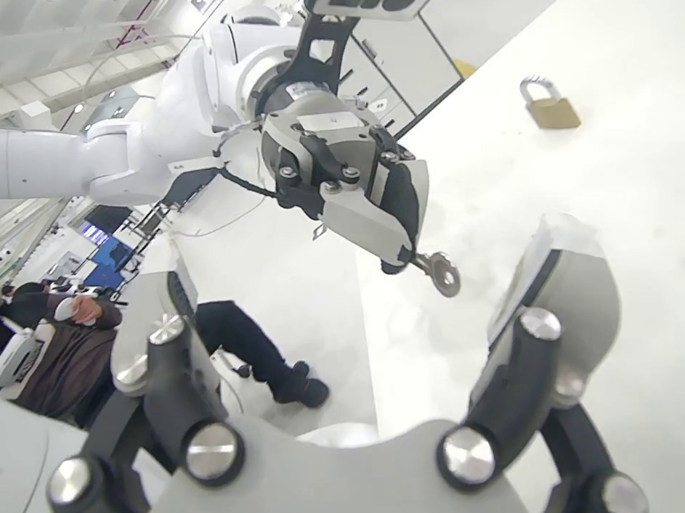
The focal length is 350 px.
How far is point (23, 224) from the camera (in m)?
4.475
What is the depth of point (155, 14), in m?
5.883
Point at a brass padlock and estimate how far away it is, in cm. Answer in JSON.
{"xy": [550, 105], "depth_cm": 32.4}
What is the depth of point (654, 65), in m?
0.293
